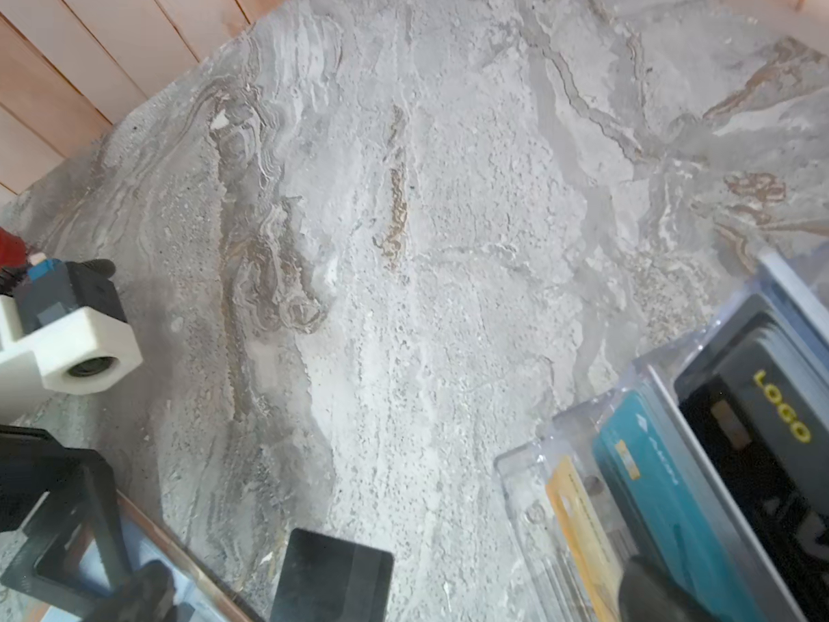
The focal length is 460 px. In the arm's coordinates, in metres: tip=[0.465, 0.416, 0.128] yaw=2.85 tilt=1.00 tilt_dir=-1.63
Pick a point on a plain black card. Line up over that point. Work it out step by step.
Plain black card: pixel (332, 596)
Where the gripper would land: (480, 585)
Error right in the image ≈ -0.067 m
Error up in the image ≈ -0.003 m
Image right, in the arm's axes = (cos(yaw), sin(yaw)) = (cos(2.85), sin(2.85)) = (-0.958, 0.287)
Image up, in the arm's axes = (-sin(yaw), cos(yaw)) = (-0.287, -0.958)
Move = error right × image right + error up × image up = -0.067 × (-0.958, 0.287) + (-0.003) × (-0.287, -0.958) = (0.065, -0.016) m
Goal = tip + move = (0.465, 0.416) + (0.065, -0.016) = (0.530, 0.400) m
Length of the move = √(0.065² + (-0.016)²) = 0.067 m
Already lined up (within 0.02 m)? 0.067 ≥ 0.02, so no
